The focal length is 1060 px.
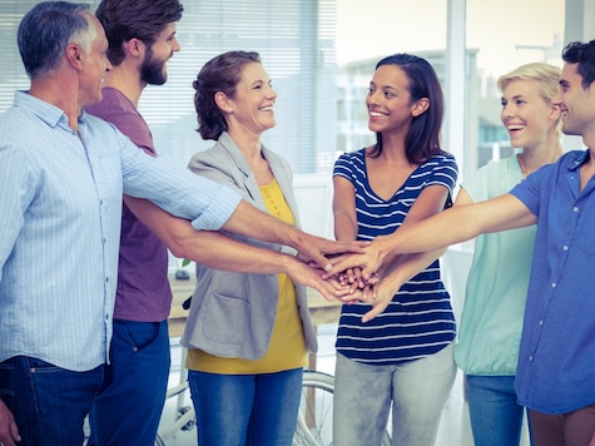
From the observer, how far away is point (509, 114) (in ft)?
8.89

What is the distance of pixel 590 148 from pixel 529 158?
1.35 feet

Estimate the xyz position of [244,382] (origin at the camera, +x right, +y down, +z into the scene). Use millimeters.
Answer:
(-131, 397, 2639)

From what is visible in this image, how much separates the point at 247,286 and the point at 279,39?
4.78 metres

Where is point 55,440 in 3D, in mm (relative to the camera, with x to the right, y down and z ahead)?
(-477, 429, 2095)

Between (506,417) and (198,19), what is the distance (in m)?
4.91

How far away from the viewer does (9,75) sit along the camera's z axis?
6.49 meters

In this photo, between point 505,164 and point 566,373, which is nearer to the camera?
point 566,373

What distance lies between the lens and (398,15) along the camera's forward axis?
24.1ft

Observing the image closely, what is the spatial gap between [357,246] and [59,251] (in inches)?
33.2

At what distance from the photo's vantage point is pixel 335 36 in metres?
7.36

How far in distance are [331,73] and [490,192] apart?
15.8 feet

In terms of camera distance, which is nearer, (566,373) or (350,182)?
(566,373)

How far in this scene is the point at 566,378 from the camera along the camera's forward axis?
7.33 feet

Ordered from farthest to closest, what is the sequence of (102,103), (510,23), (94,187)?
(510,23), (102,103), (94,187)

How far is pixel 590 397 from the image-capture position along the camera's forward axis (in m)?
2.21

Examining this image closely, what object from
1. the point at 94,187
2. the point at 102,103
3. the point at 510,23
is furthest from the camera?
the point at 510,23

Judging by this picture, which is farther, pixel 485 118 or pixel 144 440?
pixel 485 118

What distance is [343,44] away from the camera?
7382mm

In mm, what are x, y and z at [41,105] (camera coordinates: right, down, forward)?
(-505, -231, 2099)

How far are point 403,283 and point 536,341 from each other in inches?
17.5

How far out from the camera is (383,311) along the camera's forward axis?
265 cm

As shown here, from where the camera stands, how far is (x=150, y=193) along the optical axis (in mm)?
2397
